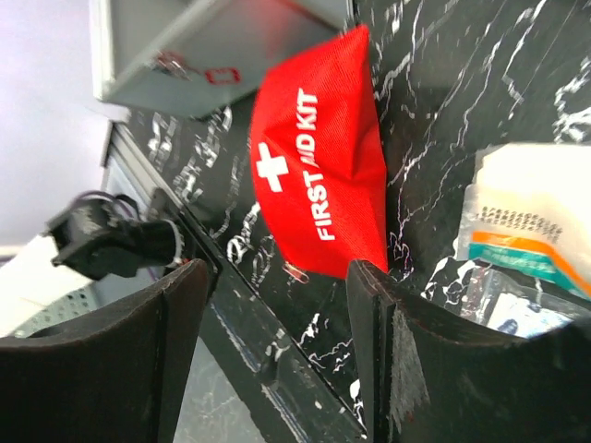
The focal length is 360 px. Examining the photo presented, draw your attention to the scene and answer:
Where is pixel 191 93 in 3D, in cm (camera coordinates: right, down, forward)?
(-10.9, -13.7, 37.9)

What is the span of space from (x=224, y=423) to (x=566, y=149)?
445mm

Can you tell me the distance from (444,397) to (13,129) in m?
0.719

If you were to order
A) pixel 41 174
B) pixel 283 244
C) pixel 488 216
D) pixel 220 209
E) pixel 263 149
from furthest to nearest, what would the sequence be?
pixel 41 174, pixel 220 209, pixel 283 244, pixel 263 149, pixel 488 216

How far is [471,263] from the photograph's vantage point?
23.9cm

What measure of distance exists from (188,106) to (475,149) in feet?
1.018

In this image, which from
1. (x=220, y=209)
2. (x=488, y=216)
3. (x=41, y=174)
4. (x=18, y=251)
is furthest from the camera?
(x=18, y=251)

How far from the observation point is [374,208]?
0.825 feet

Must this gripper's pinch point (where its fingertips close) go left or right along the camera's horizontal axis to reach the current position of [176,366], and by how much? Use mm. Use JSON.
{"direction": "left", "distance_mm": 28}

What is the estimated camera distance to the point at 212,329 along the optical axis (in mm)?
457

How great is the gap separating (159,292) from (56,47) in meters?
0.613

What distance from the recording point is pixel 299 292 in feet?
1.143

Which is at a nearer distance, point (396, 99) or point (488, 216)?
point (488, 216)

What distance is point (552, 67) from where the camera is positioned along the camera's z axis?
0.205 metres

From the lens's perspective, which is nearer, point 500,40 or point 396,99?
point 500,40

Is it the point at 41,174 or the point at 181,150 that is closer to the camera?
the point at 181,150

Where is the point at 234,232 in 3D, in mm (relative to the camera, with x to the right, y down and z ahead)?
(-71, 8, 419)

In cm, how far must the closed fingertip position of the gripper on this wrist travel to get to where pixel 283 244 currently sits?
15.1

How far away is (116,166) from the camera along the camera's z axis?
66.7 cm

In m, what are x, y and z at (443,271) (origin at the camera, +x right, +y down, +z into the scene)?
(0.103, 0.033, 0.252)

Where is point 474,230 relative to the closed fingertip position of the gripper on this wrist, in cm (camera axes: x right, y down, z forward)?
(11.3, -1.4, 6.4)

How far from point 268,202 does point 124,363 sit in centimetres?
21.4

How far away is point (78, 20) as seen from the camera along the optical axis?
53.5 centimetres

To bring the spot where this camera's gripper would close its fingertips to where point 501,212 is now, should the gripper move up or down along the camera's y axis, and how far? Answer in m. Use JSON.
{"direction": "up", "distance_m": 0.024}

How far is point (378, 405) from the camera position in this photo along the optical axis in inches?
4.13

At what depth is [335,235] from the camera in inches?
9.76

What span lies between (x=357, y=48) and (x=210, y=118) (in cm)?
27.0
